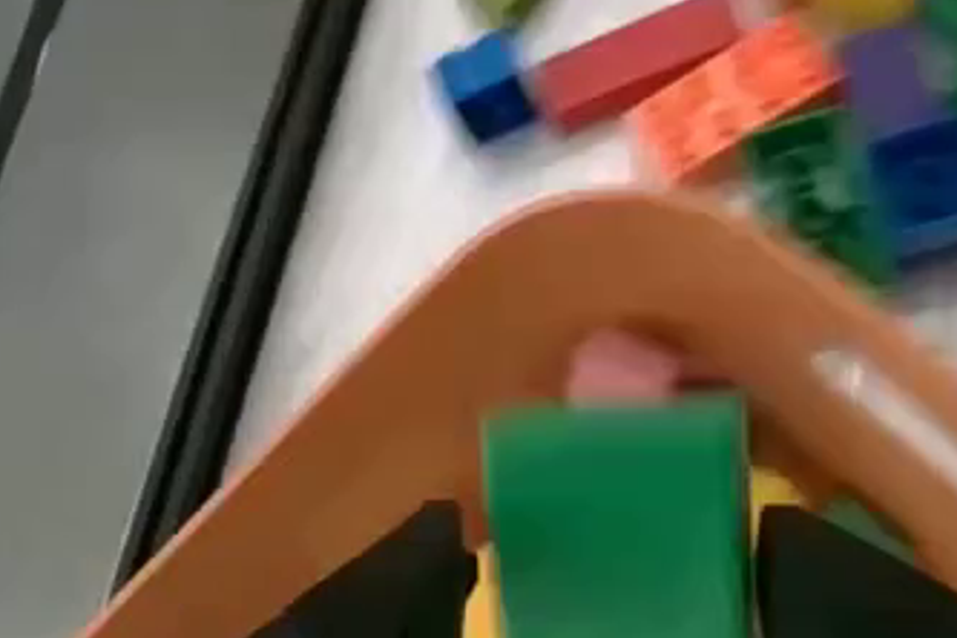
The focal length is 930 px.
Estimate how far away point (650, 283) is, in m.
0.225
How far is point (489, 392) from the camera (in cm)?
24.7
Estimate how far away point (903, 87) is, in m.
0.294
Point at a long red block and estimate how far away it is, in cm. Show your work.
Location: (593, 81)
Endpoints: (538, 107), (734, 17)
Apparent span = √((734 - 538)² + (107 - 17)²) = 216 px
True span ≈ 7.3 cm
Depth = focal length · true span / apparent span = 930 · 7.3 / 216 = 31.4 cm
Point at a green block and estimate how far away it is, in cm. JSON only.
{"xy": [619, 481], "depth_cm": 10.6}
